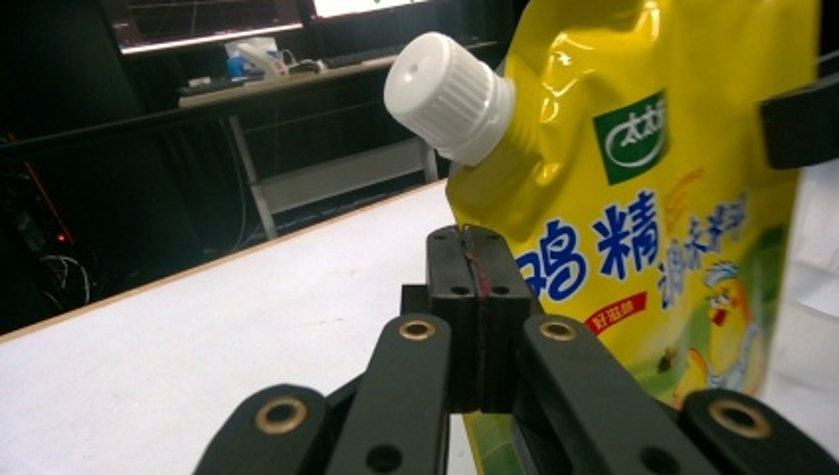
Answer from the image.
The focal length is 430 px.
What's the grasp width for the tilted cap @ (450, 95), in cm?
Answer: 2.1 centimetres
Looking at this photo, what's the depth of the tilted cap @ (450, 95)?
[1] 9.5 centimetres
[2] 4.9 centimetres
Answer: 1
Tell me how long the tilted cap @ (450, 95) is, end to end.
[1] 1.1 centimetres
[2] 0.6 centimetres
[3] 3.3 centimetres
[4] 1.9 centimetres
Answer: 3
